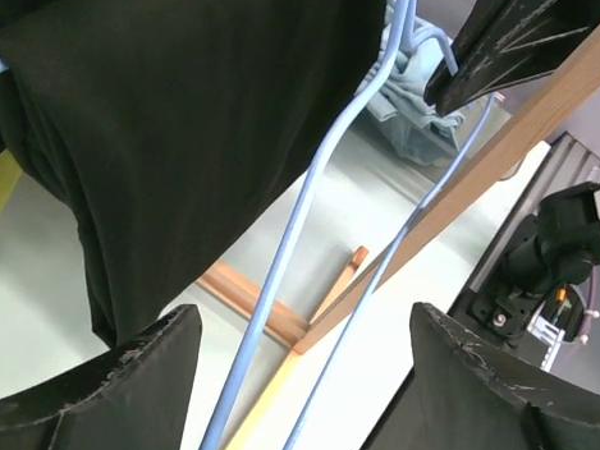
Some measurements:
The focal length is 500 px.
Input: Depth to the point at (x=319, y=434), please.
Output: Around 46 cm
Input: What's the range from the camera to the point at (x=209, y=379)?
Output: Around 46 cm
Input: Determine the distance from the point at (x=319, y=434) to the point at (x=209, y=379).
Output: Around 12 cm
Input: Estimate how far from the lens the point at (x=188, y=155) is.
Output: Around 26 cm
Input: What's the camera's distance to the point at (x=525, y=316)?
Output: Around 59 cm
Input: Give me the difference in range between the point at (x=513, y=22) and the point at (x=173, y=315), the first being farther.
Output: Around 9 cm
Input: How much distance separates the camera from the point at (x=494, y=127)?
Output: Around 76 cm
